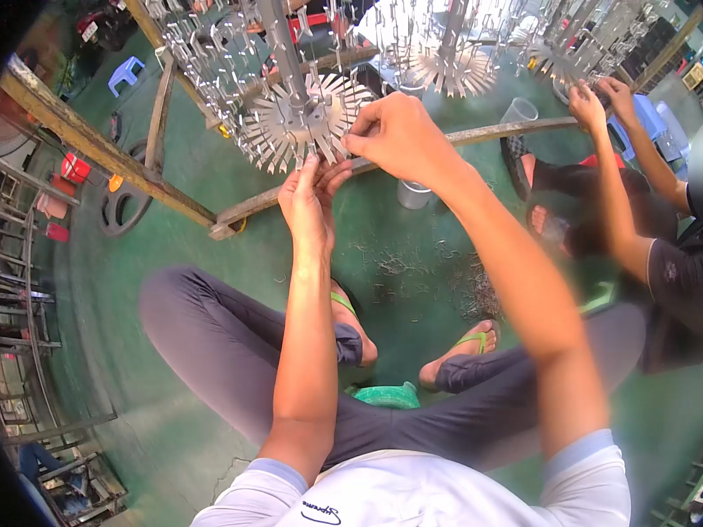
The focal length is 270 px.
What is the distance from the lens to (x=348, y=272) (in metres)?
0.742

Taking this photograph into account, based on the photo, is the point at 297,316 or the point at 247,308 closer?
the point at 297,316

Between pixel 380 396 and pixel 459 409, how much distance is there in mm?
240

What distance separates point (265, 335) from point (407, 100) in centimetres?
37.8

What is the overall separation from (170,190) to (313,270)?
0.377 m

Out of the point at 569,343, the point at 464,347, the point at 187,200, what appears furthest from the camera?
the point at 464,347

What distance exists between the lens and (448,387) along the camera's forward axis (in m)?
0.545

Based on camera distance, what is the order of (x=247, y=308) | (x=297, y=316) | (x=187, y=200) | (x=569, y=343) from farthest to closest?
(x=187, y=200) → (x=247, y=308) → (x=297, y=316) → (x=569, y=343)

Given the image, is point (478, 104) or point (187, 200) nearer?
point (187, 200)

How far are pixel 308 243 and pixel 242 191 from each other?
0.650m

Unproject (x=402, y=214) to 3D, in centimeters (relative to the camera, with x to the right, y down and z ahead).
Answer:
(14.9, -14.3, 77.4)

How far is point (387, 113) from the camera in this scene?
0.762 ft

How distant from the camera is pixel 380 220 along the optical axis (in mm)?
771

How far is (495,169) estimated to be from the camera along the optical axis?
80.1 centimetres

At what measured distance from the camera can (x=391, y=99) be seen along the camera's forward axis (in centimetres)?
22.6

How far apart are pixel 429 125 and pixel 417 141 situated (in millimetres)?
23

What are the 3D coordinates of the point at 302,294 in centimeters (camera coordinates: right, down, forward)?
(-6.1, 3.9, 33.7)

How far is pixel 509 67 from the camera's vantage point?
0.858 metres

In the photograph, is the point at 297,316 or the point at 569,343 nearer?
the point at 569,343

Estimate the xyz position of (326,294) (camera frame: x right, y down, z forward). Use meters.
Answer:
(-0.033, 0.041, 0.354)

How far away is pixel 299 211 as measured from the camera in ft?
1.049

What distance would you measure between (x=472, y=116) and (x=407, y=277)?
0.644m

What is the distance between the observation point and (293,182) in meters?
0.343
